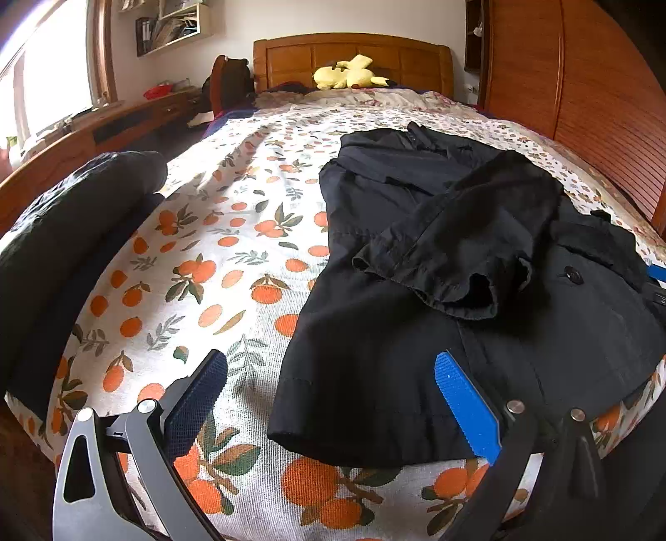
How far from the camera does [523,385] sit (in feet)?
0.339

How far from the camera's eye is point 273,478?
0.278ft

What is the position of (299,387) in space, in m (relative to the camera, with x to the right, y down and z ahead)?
(-0.012, 0.040, 0.090)

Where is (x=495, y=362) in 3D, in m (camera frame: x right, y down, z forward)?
(0.094, 0.047, 0.120)

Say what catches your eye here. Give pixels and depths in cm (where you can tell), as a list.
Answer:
- bedspread [209, 292]: 17.8 cm
- sleeve [458, 246]: 17.9 cm
- panelled wooden headboard [351, 50]

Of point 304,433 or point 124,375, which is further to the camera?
point 124,375

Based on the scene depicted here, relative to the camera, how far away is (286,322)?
151mm

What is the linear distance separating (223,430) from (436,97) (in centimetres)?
185.5

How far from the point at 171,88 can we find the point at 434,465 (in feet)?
7.491

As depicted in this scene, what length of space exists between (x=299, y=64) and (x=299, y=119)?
1223 mm

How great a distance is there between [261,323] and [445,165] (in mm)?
368

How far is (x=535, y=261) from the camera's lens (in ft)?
0.588

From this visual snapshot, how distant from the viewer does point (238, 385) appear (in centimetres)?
11.6

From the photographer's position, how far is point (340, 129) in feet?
1.892

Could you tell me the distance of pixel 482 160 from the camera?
41.1cm

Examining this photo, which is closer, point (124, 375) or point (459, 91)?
point (124, 375)

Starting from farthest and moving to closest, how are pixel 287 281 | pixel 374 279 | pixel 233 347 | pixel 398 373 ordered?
pixel 287 281, pixel 374 279, pixel 233 347, pixel 398 373

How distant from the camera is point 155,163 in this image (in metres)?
0.267
